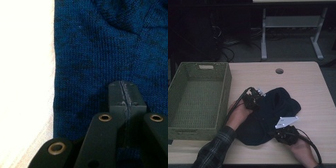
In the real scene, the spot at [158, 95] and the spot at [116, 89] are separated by 0.03 metres, point to point.
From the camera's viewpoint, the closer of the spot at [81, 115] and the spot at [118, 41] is the spot at [81, 115].
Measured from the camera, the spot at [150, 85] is 0.10 metres away.
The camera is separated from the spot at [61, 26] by 0.13 metres.
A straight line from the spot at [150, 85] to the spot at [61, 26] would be 0.09 metres long.
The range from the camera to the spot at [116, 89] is 0.09 metres.
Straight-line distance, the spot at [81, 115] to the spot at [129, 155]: 0.04 metres.
